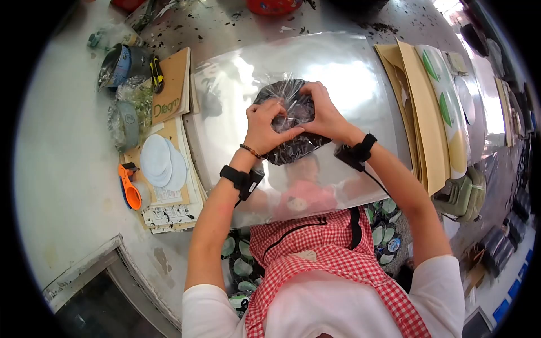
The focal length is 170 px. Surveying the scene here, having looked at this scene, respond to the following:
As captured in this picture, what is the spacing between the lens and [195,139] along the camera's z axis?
0.411m

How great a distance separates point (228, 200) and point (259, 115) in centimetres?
17.4

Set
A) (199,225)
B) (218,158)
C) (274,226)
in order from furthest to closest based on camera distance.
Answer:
(274,226)
(218,158)
(199,225)

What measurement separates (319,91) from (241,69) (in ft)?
0.677

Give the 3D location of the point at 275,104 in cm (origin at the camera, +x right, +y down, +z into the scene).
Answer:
(-0.7, -14.2, 33.1)

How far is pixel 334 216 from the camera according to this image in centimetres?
43.8

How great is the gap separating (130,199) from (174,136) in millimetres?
283

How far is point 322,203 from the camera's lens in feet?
1.674

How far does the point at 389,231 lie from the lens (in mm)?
1039

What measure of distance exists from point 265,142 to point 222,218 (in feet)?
0.543

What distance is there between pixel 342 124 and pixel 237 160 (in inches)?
8.40

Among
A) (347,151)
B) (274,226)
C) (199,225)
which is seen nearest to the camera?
(199,225)

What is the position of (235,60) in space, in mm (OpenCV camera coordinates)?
(-109, -291, 360)

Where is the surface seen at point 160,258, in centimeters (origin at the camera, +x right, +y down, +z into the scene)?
(-46.2, 32.6, 50.0)

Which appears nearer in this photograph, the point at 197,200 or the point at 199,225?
the point at 199,225

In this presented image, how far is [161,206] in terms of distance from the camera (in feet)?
1.489

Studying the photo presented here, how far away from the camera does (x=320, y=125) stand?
318mm

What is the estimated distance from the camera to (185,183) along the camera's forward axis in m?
0.419

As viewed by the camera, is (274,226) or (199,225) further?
(274,226)

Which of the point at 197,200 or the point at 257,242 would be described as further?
the point at 257,242

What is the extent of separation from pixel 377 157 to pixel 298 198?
307mm

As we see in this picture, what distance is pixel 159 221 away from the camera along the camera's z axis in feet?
1.536

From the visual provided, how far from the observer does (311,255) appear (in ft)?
0.969
